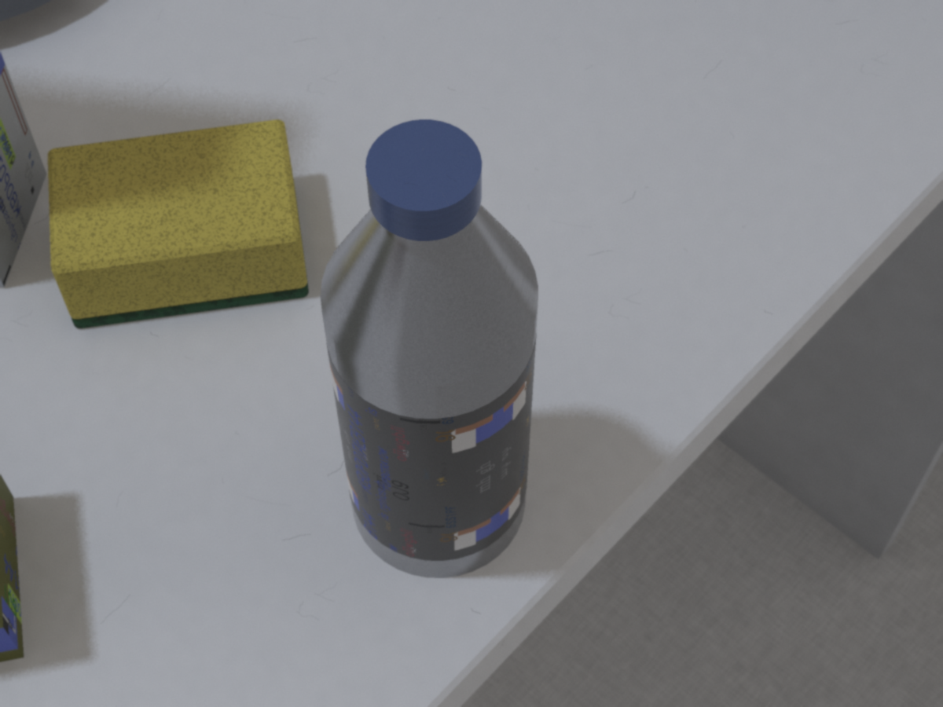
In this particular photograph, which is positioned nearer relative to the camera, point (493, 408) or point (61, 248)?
point (493, 408)

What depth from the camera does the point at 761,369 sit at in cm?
59.8

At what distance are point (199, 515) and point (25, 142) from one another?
0.560 ft

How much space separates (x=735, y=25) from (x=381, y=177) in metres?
0.334

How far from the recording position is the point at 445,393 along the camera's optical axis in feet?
1.441

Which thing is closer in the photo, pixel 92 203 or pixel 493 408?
pixel 493 408

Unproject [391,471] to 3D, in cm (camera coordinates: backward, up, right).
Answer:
(-48.5, -3.7, -2.5)

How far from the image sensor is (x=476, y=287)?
0.423 m

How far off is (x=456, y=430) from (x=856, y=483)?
90.2cm

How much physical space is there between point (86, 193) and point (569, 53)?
220mm

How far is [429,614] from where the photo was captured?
54.2cm

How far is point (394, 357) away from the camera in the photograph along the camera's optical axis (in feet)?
1.413

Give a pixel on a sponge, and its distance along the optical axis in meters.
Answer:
(175,224), 0.579 meters

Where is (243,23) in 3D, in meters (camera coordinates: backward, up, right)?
(-0.687, 0.145, -0.101)

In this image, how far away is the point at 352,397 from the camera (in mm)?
459

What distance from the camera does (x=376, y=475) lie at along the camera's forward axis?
1.619 feet

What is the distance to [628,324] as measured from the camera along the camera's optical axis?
604 millimetres
